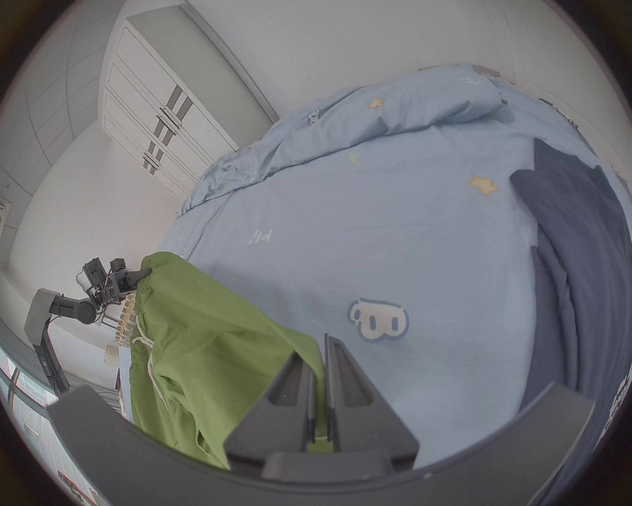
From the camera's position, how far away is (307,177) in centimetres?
32.8

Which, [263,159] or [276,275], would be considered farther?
[263,159]

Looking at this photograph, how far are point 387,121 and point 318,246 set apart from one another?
0.943 ft

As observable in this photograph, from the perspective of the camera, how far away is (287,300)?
19.0 cm

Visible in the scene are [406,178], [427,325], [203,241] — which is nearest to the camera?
[427,325]

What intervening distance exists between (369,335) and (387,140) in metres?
0.34

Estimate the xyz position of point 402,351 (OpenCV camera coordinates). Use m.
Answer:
(0.067, 0.076, 0.112)

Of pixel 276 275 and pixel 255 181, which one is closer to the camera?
pixel 276 275

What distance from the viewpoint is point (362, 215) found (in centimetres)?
20.6

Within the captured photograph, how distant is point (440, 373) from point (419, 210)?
15.9 cm

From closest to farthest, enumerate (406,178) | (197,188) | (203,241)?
(406,178) → (203,241) → (197,188)

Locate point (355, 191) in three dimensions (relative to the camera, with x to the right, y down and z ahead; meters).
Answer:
(0.059, -0.090, 0.237)

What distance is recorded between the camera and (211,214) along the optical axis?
1.711ft

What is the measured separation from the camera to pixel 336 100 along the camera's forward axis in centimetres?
37.7

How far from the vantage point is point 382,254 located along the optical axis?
0.17 m

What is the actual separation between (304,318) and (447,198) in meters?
0.21

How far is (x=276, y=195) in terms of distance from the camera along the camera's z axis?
1.135 feet

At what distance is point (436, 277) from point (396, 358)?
2.96 inches

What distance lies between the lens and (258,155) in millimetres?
463

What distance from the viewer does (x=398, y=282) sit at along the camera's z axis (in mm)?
143

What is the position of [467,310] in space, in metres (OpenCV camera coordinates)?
(0.119, 0.045, 0.101)

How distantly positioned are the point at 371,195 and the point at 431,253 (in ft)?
0.37
